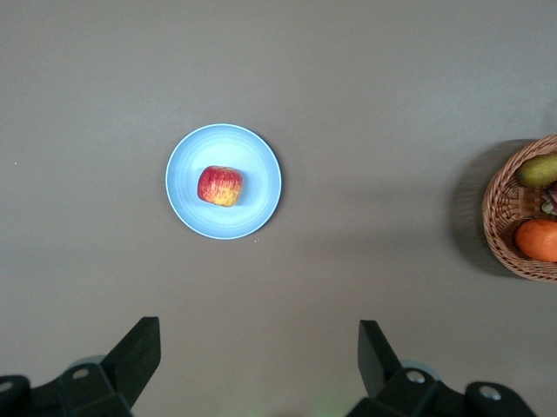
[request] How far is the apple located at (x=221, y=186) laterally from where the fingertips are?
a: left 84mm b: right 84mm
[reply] a: left 84mm
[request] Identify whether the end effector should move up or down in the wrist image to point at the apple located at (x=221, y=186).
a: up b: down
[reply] a: up
